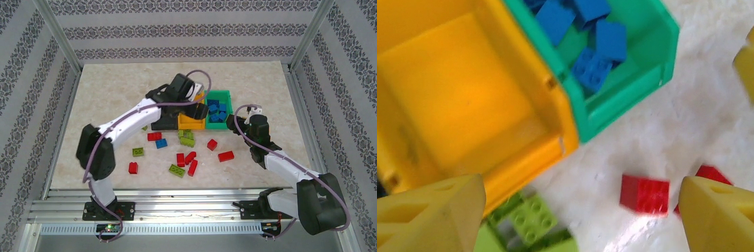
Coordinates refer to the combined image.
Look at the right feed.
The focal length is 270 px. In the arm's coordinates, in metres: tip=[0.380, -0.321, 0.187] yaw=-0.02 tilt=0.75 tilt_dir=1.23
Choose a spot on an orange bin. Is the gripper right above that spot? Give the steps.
Orange bin: pixel (449, 82)
Where the gripper would land: (535, 171)
Error right in the image ≈ -0.079 m
Error up in the image ≈ 0.076 m
Image right, in the arm's axes = (cos(yaw), sin(yaw)) = (cos(-0.02), sin(-0.02)) = (1.000, -0.020)
Image up, in the arm's axes = (-sin(yaw), cos(yaw)) = (0.020, 1.000)
Move = error right × image right + error up × image up = -0.079 × (1.000, -0.020) + 0.076 × (0.020, 1.000) = (-0.077, 0.078) m
New position = tip + move = (0.380, -0.321) + (-0.077, 0.078) = (0.303, -0.243) m
Length of the move = √((-0.077)² + 0.078²) = 0.110 m
Lined up (within 0.02 m)? 0.110 ≥ 0.02, so no
